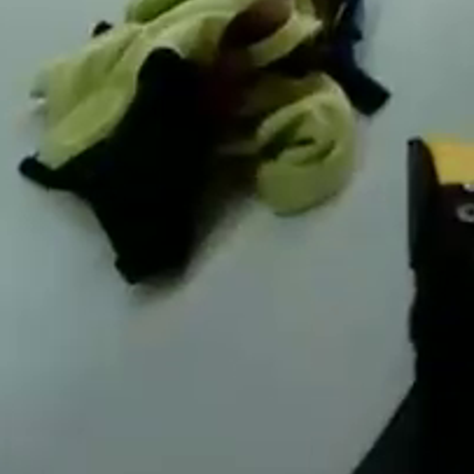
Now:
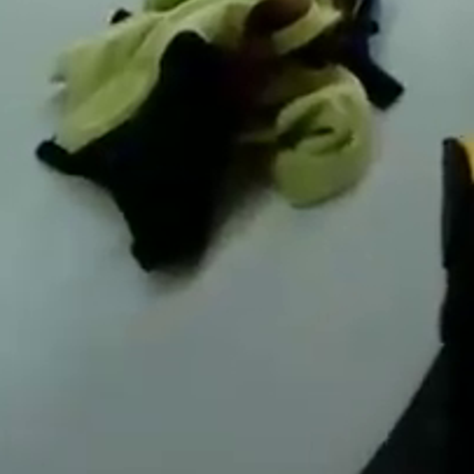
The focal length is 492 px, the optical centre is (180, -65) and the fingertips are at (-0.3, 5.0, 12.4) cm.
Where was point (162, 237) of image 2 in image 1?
[145, 250]
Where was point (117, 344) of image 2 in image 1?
[106, 356]
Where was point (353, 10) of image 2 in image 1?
[335, 18]
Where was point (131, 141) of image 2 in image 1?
[106, 159]
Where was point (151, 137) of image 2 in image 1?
[126, 154]
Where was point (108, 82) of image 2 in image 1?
[86, 99]
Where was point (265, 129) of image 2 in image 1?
[245, 141]
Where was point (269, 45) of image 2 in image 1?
[247, 58]
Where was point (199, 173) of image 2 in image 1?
[181, 186]
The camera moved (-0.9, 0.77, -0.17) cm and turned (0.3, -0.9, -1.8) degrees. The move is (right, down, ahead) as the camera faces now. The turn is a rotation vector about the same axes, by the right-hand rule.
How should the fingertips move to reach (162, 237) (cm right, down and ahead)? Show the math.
In image 1: (145, 250)
Lens distortion: too large to triangulate
Estimated depth ≈ 18.1 cm
Right of the camera ≈ -0.8 cm
Down from the camera ≈ 12.8 cm
From the fingertips = (right, down, depth) − fingertips = (-0.8, 12.8, 18.1) − (-0.3, 5.0, 12.4) = (-0.5, 7.8, 5.7) cm
If I closed now, would that point be between the fingertips? no
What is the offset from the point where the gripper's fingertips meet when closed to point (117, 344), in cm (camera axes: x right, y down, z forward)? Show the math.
In image 1: (106, 356)
Lens distortion: too large to triangulate
Estimated depth ≈ 14.7 cm
Right of the camera ≈ -2.5 cm
Down from the camera ≈ 16.6 cm
From the fingertips = (right, down, depth) − fingertips = (-2.5, 16.6, 14.7) − (-0.3, 5.0, 12.4) = (-2.2, 11.6, 2.3) cm
If I closed now, would that point be between the fingertips? no
